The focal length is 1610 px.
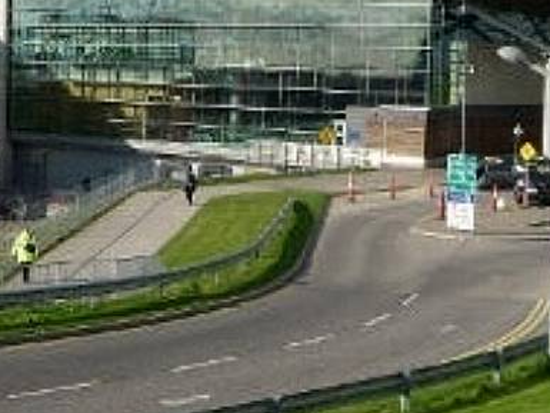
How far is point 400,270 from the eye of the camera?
4475 cm

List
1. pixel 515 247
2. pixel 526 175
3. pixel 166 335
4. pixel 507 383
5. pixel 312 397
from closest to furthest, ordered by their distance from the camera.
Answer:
1. pixel 312 397
2. pixel 507 383
3. pixel 166 335
4. pixel 515 247
5. pixel 526 175

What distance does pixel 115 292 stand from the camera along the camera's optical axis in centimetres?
3619

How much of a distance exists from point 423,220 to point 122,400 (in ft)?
114

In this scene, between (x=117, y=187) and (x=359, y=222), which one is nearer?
(x=359, y=222)

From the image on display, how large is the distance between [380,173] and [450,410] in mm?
56951

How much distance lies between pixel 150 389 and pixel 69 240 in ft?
93.1

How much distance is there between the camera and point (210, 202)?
6023 centimetres

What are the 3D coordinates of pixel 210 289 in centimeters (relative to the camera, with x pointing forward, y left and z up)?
(3851, 152, -197)

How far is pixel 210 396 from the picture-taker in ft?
81.8

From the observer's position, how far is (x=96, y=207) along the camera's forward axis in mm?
59961

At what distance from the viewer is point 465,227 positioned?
5233 centimetres

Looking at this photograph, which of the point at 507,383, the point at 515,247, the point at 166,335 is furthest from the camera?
the point at 515,247

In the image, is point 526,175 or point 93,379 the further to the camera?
point 526,175

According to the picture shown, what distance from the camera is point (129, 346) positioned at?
30480mm

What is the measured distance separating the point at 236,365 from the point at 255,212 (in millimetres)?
26924

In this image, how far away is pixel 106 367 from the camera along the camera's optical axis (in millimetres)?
27610

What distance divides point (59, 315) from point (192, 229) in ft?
64.1

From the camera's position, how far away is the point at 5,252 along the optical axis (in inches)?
2181

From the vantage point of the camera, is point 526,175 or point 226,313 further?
point 526,175

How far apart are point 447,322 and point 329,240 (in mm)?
16478

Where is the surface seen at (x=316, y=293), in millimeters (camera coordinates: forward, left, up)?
(39871, -1025, -2150)

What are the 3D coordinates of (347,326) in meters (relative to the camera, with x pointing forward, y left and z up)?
(34.04, -1.54, -2.53)
